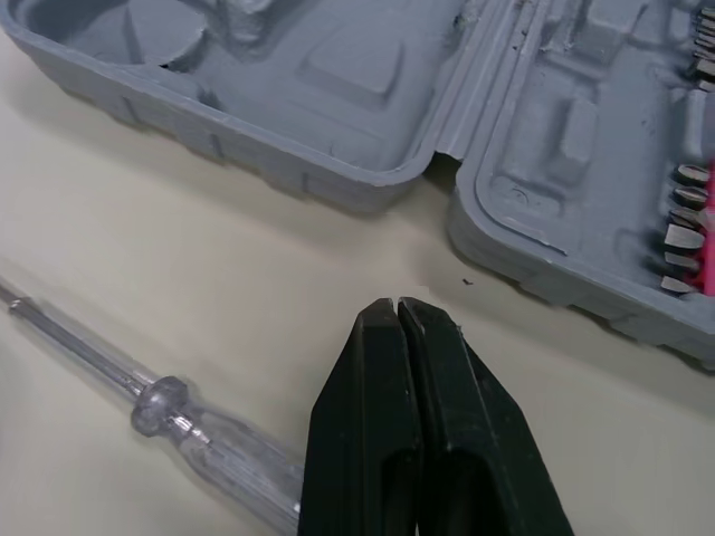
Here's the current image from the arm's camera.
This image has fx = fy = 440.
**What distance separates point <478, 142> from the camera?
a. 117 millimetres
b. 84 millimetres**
a.

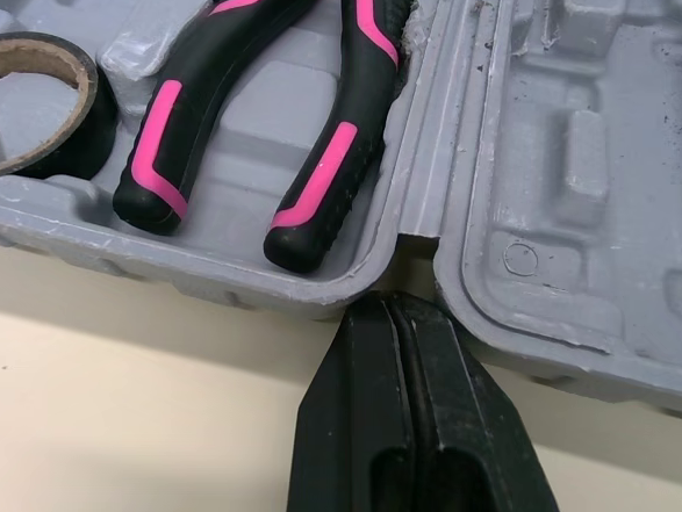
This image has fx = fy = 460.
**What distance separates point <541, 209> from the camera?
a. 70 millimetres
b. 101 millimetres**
b.

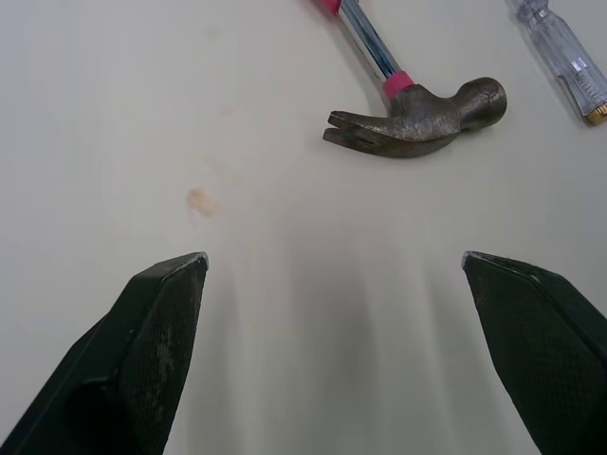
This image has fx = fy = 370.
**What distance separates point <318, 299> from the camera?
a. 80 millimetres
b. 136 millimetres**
b.

